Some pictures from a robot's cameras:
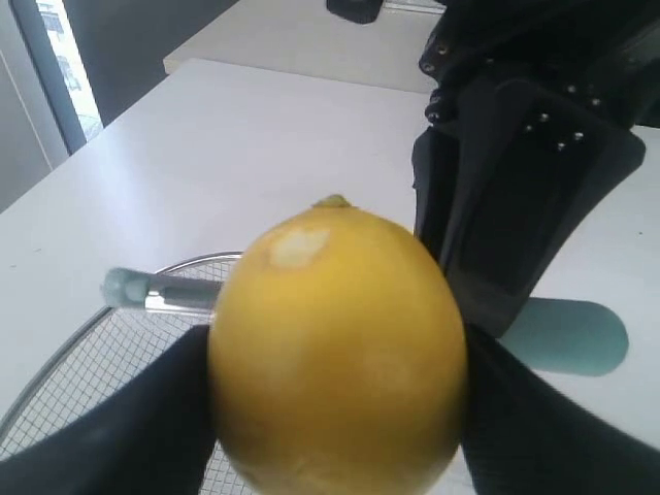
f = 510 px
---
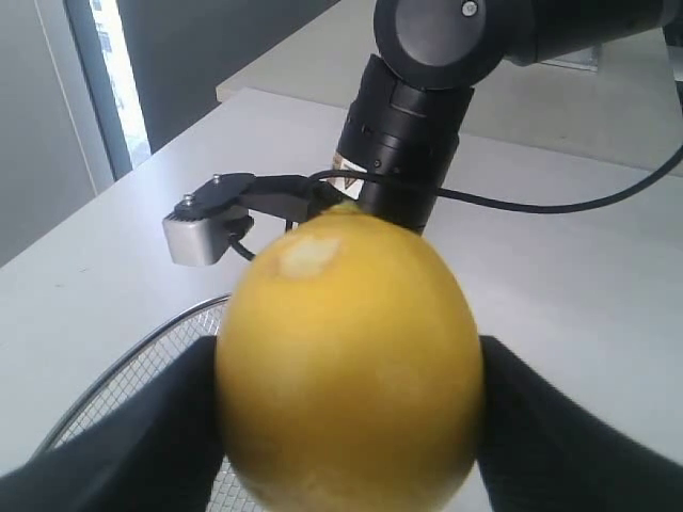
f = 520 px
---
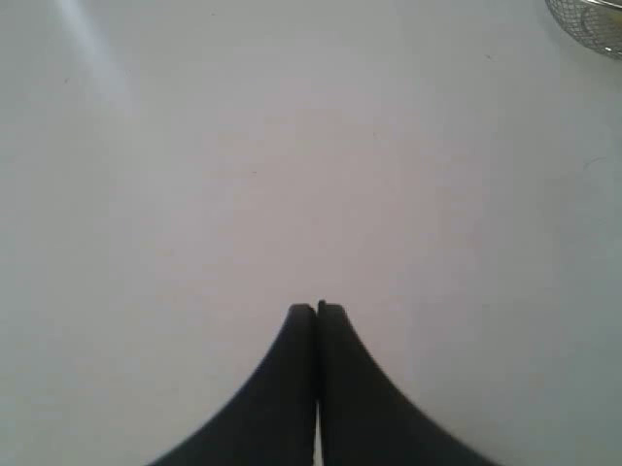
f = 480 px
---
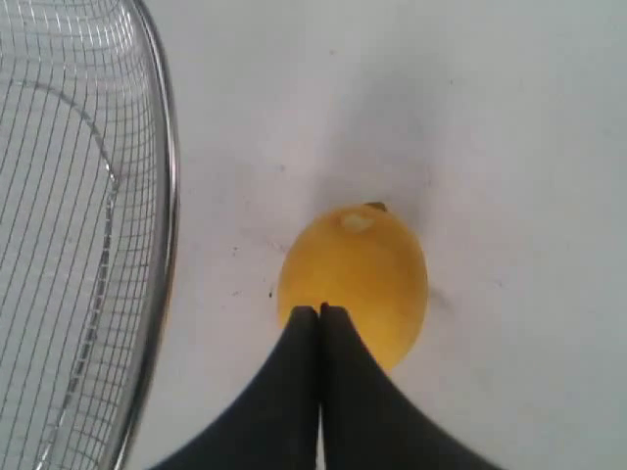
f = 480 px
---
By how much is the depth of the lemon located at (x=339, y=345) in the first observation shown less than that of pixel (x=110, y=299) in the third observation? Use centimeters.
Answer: 17.6 centimeters.
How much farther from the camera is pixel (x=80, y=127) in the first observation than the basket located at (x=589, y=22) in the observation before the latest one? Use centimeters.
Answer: 72.2 centimeters.
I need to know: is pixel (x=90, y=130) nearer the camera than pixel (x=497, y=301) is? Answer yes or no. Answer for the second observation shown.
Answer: No.
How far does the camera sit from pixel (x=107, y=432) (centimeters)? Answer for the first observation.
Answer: 7.3 centimeters.
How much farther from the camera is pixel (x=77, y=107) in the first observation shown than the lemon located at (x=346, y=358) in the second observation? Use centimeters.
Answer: 97.8 centimeters.
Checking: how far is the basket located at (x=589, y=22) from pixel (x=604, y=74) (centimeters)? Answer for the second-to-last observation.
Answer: 4.5 centimeters.
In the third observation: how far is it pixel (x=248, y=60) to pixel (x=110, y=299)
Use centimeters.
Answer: 24.5 centimeters.
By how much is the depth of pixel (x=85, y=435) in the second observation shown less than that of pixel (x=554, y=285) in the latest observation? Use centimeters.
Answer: 13.7 centimeters.
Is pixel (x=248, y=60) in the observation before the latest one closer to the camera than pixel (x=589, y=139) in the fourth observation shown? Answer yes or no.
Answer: No.
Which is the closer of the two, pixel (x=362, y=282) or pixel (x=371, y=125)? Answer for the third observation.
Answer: Pixel (x=362, y=282).
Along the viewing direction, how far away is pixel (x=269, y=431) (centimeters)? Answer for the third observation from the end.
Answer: 8.9 centimeters.
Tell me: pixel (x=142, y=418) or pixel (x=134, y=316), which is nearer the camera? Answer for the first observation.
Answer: Pixel (x=142, y=418).
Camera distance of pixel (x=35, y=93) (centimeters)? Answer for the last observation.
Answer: 23.5 centimeters.
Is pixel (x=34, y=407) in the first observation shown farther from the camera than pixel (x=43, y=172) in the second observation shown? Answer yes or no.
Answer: No.
